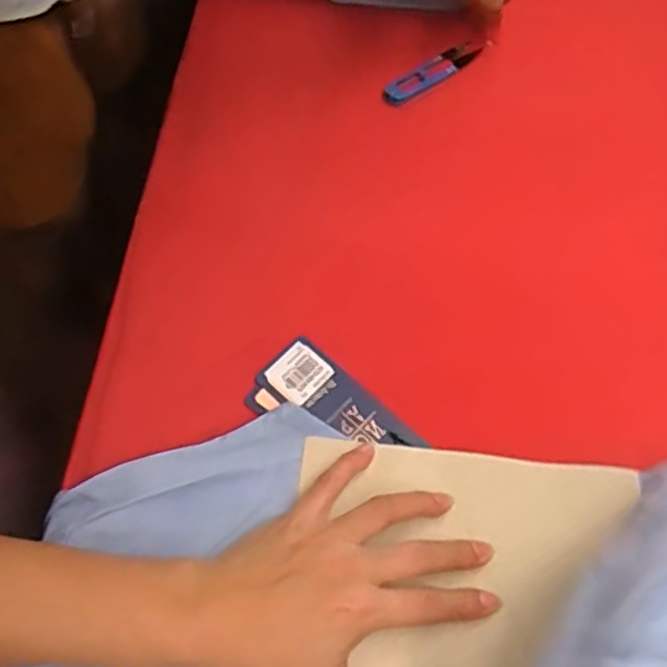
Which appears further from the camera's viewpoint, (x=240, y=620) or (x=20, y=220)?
(x=20, y=220)

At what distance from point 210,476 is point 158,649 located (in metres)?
0.099

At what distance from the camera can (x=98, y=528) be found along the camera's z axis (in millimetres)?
388

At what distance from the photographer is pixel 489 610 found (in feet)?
1.279

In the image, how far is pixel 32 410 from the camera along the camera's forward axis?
1338 millimetres

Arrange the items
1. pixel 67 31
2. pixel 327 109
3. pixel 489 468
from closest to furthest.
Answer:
pixel 489 468
pixel 327 109
pixel 67 31

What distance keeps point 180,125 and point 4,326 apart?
91.1cm

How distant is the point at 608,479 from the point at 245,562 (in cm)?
22.0

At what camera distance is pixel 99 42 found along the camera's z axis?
775 millimetres

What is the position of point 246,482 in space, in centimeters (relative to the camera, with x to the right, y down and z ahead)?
(-5.1, 8.7, 41.2)

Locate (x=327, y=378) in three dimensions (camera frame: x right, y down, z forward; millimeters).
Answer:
(-4, 29, 454)

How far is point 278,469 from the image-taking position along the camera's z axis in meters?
0.419

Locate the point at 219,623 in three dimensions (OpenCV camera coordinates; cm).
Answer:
(-5.6, 14.2, 34.6)

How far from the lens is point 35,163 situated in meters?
0.688

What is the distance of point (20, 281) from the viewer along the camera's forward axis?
1249 mm

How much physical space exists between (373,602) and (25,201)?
1.874 ft

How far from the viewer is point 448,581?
0.402 metres

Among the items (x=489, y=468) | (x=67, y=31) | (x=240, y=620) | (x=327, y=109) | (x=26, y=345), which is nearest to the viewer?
(x=240, y=620)

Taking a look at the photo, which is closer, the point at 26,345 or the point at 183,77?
the point at 183,77

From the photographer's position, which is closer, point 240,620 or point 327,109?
point 240,620

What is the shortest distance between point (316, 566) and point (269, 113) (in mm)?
342

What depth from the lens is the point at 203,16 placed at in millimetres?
601

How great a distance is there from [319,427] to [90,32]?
0.529 meters
